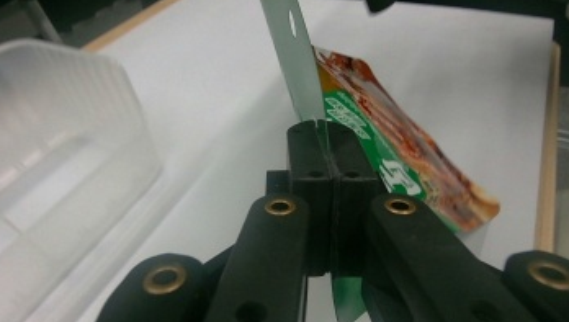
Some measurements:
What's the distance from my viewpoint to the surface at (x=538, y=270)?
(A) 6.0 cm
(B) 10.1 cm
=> A
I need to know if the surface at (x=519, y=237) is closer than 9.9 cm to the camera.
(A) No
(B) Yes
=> A
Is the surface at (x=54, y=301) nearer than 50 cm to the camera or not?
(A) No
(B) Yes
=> B
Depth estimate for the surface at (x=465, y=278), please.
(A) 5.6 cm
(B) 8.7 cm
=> A
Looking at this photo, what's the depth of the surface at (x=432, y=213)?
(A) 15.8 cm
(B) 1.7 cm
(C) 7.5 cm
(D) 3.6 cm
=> C
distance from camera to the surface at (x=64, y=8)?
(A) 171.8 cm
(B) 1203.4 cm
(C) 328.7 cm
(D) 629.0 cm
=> A
